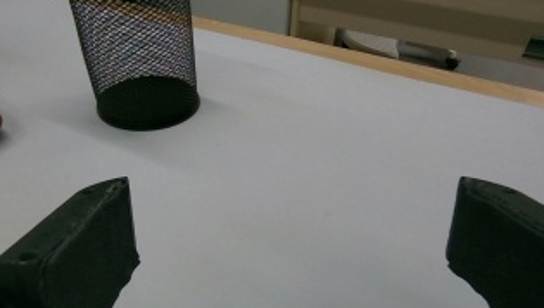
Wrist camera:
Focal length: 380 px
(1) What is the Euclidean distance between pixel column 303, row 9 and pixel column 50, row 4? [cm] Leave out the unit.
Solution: 109.7
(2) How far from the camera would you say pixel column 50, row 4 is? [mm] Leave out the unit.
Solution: 524
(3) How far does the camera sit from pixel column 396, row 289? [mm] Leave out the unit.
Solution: 178
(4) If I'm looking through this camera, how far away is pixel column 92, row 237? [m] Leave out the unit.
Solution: 0.072
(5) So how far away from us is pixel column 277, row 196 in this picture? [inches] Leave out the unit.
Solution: 8.9
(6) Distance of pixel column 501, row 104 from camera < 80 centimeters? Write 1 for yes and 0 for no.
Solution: 1
